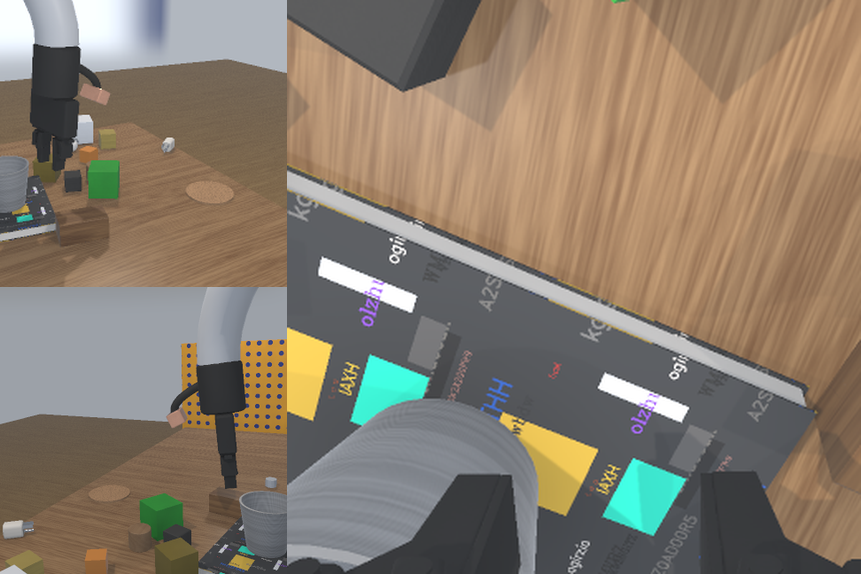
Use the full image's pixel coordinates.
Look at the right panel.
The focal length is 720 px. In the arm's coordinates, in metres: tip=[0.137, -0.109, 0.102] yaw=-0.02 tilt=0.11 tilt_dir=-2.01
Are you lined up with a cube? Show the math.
Cube: at (383, 10)
Spot straight below the gripper: (643, 305)
Offset right in the picture: about -0.050 m
Offset up in the picture: about 0.080 m
Picture right, in the arm's axes = (cos(yaw), sin(yaw)) = (cos(-0.02), sin(-0.02)) = (1.000, -0.020)
Picture up, in the arm's axes = (-sin(yaw), cos(yaw)) = (0.020, 1.000)
Move = offset right * picture right + offset up * picture up = -0.050 * (1.000, -0.020) + 0.080 * (0.020, 1.000) = (-0.048, 0.081) m
Target = tip + move = (0.137, -0.109) + (-0.048, 0.081) = (0.089, -0.028) m
Length of the move = sqrt((-0.048)^2 + 0.081^2) = 0.094 m
Lined up (within 0.02 m)? 0.094 >= 0.02, so no
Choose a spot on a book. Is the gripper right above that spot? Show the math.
Book: at (415, 310)
Spot straight below the gripper: (643, 305)
Offset right in the picture: about -0.062 m
Offset up in the picture: about 0.006 m
Picture right, in the arm's axes = (cos(yaw), sin(yaw)) = (cos(-0.02), sin(-0.02)) = (1.000, -0.020)
Picture up, in the arm's axes = (-sin(yaw), cos(yaw)) = (0.020, 1.000)
Move = offset right * picture right + offset up * picture up = -0.062 * (1.000, -0.020) + 0.006 * (0.020, 1.000) = (-0.062, 0.007) m
Target = tip + move = (0.137, -0.109) + (-0.062, 0.007) = (0.075, -0.102) m
Length of the move = sqrt((-0.062)^2 + 0.007^2) = 0.062 m
Lined up (within 0.02 m)? 0.062 >= 0.02, so no
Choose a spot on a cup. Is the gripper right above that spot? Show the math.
Cup: at (355, 527)
Spot straight below the gripper: (643, 305)
Offset right in the picture: about -0.053 m
Offset up in the picture: about -0.012 m
Picture right, in the arm's axes = (cos(yaw), sin(yaw)) = (cos(-0.02), sin(-0.02)) = (1.000, -0.020)
Picture up, in the arm's axes = (-sin(yaw), cos(yaw)) = (0.020, 1.000)
Move = offset right * picture right + offset up * picture up = -0.053 * (1.000, -0.020) + (-0.012) * (0.020, 1.000) = (-0.053, -0.011) m
Target = tip + move = (0.137, -0.109) + (-0.053, -0.011) = (0.084, -0.120) m
Length of the move = sqrt((-0.053)^2 + (-0.011)^2) = 0.054 m
Lined up (within 0.02 m)? 0.054 >= 0.02, so no
